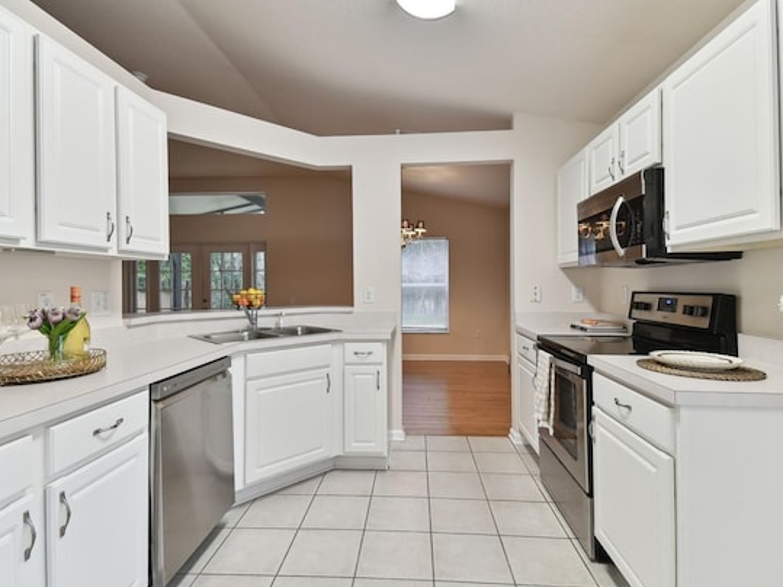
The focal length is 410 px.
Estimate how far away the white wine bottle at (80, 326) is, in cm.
148.7
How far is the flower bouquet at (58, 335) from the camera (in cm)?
141.0
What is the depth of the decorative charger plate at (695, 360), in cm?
151.1
